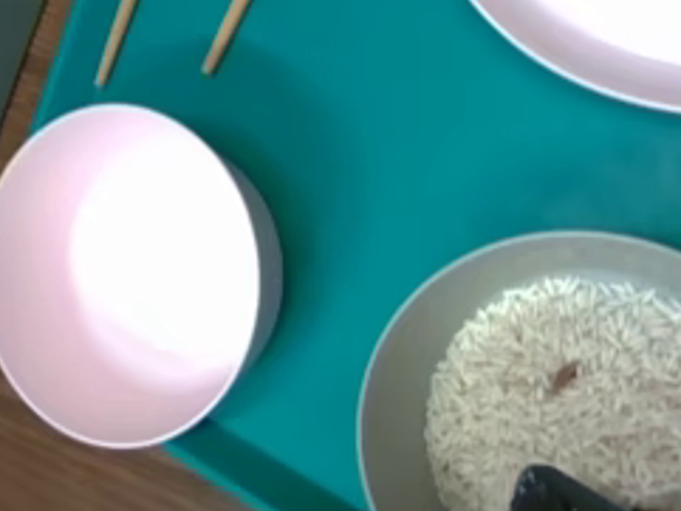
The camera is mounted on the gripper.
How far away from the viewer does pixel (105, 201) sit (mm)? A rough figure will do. Roughly 355 millimetres.
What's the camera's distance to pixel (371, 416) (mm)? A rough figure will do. Roughly 291 millimetres.
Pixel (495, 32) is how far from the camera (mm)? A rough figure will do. Roughly 316 millimetres.
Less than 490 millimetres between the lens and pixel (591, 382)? Yes.
